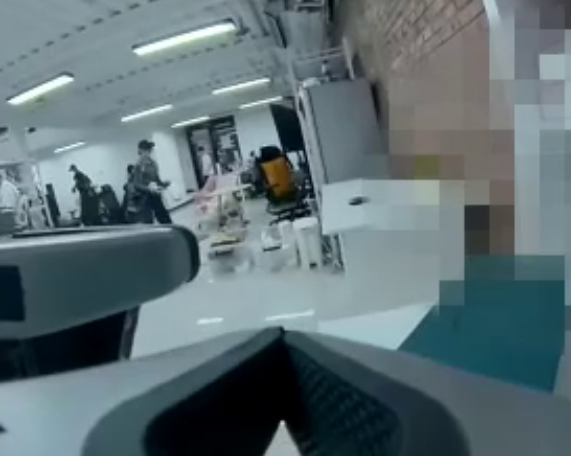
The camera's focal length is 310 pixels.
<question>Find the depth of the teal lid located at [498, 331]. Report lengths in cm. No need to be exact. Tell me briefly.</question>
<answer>Measured from the camera, the teal lid located at [498, 331] is 29 centimetres away.</answer>
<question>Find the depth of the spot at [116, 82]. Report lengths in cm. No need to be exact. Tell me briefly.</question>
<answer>Measured from the camera, the spot at [116, 82] is 357 centimetres away.</answer>
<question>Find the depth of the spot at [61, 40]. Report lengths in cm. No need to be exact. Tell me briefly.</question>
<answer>Measured from the camera, the spot at [61, 40] is 278 centimetres away.</answer>
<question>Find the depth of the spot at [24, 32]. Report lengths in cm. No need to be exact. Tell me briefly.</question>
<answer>Measured from the camera, the spot at [24, 32] is 235 centimetres away.</answer>
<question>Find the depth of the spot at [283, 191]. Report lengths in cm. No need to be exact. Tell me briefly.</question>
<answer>Measured from the camera, the spot at [283, 191] is 369 centimetres away.</answer>
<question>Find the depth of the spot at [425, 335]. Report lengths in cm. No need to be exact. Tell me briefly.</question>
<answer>Measured from the camera, the spot at [425, 335] is 32 centimetres away.</answer>
